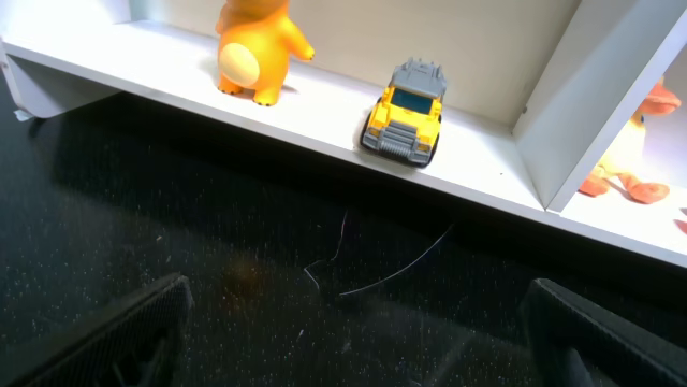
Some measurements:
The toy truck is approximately 5.2 centimeters in width.
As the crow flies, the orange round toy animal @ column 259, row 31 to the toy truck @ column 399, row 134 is 15.6 centimeters.
